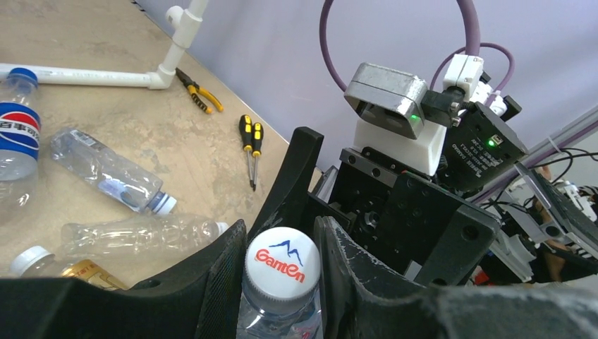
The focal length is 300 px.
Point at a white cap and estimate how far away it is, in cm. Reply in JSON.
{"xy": [283, 254], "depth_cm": 11.6}
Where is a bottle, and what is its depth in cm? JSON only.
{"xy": [279, 308], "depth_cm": 11.1}
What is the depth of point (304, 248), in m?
0.120
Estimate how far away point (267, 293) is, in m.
0.106
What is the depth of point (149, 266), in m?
0.406
